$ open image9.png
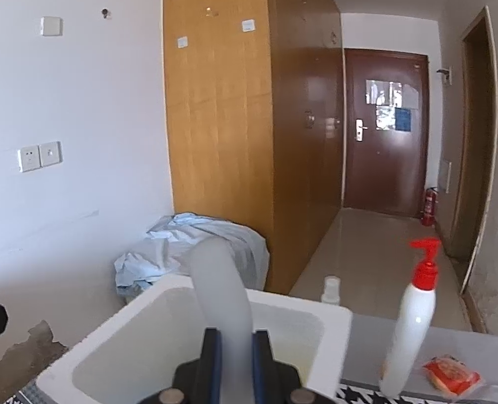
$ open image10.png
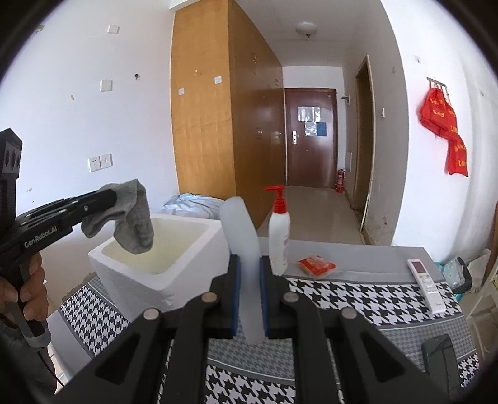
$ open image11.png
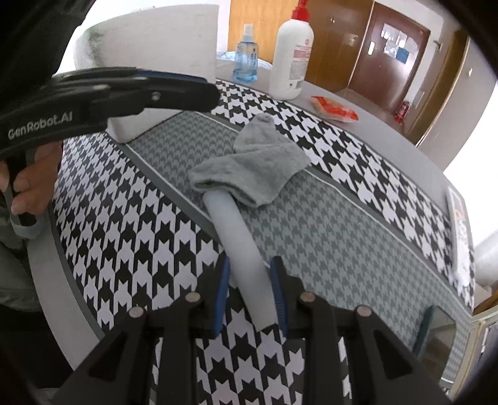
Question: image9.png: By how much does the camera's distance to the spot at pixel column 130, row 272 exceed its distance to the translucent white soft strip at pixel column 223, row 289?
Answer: 107.5 cm

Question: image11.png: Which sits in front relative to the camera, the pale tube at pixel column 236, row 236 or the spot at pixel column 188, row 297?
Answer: the spot at pixel column 188, row 297

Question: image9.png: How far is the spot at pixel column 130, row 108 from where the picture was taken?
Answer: 131.1 cm

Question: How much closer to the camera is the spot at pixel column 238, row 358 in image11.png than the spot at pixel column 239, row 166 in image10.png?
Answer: 144.8 cm

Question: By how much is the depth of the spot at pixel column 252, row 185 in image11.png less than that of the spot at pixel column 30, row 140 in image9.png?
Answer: 72.6 cm

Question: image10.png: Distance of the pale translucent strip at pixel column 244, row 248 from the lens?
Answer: 12.5 cm

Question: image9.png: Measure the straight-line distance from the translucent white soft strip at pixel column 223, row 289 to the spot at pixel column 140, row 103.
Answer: 143.9 cm

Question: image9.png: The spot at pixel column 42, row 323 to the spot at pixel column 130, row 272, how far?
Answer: 44.4 cm

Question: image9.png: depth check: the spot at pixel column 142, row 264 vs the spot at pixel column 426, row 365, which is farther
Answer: the spot at pixel column 142, row 264

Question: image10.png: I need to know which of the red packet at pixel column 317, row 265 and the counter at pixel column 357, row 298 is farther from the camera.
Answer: the red packet

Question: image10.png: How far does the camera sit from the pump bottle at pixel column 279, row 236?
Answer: 36.7 cm

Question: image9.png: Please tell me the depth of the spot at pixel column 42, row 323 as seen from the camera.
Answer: 92.3 cm

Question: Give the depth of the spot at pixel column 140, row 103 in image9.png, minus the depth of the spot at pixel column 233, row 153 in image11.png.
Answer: 118.9 cm

